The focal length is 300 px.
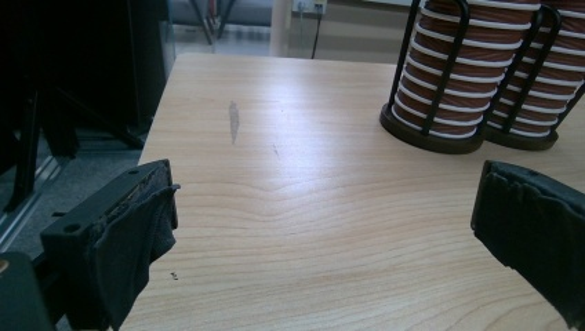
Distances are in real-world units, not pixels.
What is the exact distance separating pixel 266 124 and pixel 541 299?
9.50 inches

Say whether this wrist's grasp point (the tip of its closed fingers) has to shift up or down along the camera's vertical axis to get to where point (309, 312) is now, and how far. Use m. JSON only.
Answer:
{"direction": "down", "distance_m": 0.068}

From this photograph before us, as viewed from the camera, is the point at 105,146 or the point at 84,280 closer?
the point at 84,280

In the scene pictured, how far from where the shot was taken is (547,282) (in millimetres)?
67

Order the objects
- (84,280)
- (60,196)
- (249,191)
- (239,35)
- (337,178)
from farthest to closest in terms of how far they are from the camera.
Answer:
(239,35) → (60,196) → (337,178) → (249,191) → (84,280)

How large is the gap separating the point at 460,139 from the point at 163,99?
30.8cm

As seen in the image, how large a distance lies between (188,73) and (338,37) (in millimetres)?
1405

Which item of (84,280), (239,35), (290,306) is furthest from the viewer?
(239,35)

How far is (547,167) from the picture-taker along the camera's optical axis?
0.290m

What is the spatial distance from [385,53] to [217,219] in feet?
5.868

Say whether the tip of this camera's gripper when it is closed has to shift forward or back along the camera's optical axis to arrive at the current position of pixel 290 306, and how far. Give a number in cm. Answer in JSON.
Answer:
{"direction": "forward", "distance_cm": 3.3}

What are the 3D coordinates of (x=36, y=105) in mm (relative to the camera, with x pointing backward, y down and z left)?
(-1015, -206, 875)

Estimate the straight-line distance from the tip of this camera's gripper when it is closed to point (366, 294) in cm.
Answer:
8.2

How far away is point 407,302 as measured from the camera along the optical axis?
6.00 inches

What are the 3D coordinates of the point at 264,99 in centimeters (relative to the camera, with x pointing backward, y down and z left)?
(-35.3, -7.7, 3.4)

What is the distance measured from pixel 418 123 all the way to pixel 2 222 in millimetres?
1199

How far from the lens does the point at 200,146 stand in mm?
254

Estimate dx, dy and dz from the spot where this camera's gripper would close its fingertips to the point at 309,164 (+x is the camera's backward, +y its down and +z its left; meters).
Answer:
(-0.138, -0.003, -0.004)

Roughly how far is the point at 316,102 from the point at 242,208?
0.673ft

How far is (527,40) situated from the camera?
0.841 ft

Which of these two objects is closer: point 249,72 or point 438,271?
point 438,271

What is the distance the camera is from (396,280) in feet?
0.534

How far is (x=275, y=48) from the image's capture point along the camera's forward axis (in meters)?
1.894

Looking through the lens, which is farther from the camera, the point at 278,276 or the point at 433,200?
the point at 433,200

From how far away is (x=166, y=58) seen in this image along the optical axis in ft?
4.647

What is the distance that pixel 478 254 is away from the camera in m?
0.185

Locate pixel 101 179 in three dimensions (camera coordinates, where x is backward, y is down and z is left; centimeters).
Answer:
(-112.0, 5.4, 72.0)
